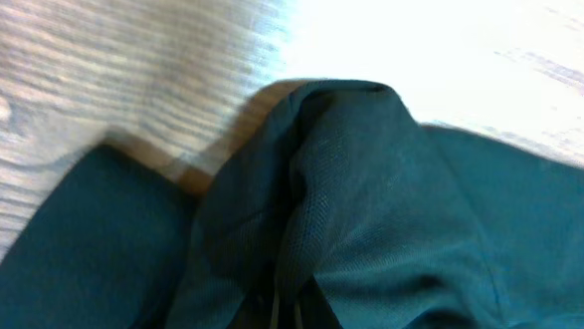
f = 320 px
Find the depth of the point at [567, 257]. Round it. 7 in
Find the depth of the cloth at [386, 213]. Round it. 6 in
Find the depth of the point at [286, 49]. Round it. 5 in
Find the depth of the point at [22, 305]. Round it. 5 in
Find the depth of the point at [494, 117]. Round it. 6 in
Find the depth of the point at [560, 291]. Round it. 7 in
